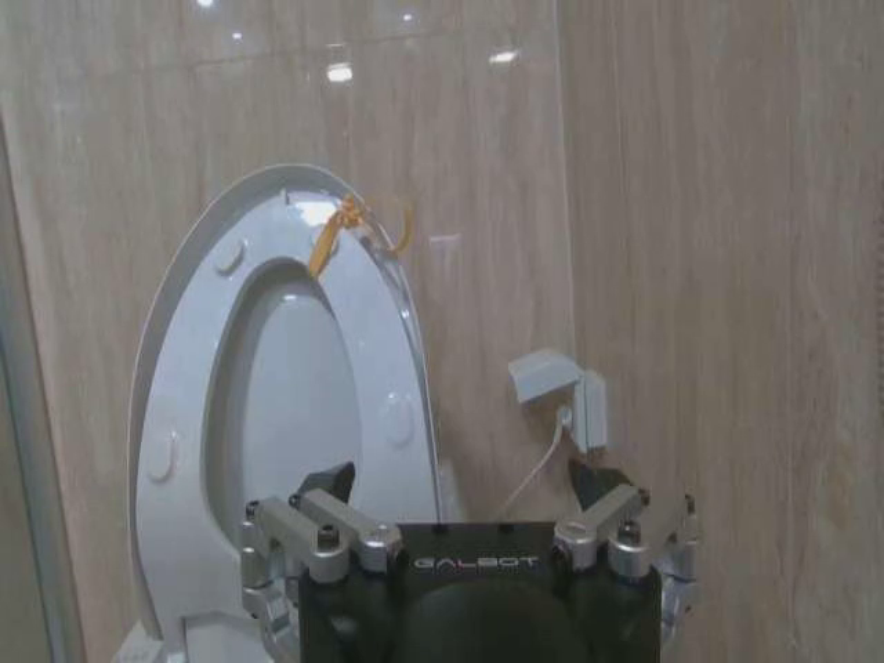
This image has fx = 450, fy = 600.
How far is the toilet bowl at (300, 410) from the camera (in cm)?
55.0
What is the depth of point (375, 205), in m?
0.858
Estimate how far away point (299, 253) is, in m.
0.576
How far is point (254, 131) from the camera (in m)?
0.848
